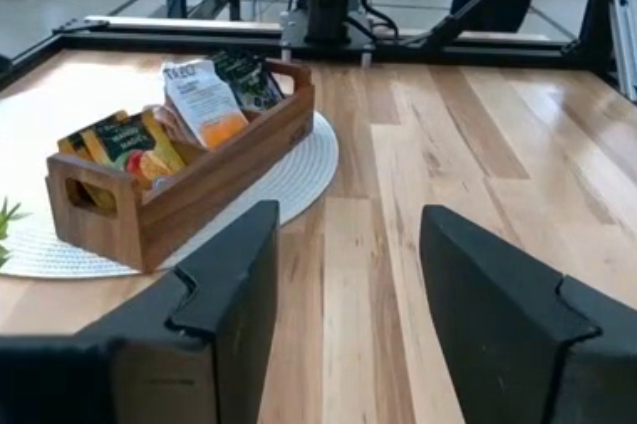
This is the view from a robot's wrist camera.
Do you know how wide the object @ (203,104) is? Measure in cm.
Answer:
6.9
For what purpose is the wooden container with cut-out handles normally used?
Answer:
Holding and carrying small items
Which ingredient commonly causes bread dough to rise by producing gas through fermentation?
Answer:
Yeast
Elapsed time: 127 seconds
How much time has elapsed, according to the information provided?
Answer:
127 seconds
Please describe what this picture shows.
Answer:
A wooden box of colourful packets rests on a pale woven mat on a wooden table, with two dark gripper fingers in the foreground.
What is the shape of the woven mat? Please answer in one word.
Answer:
Round
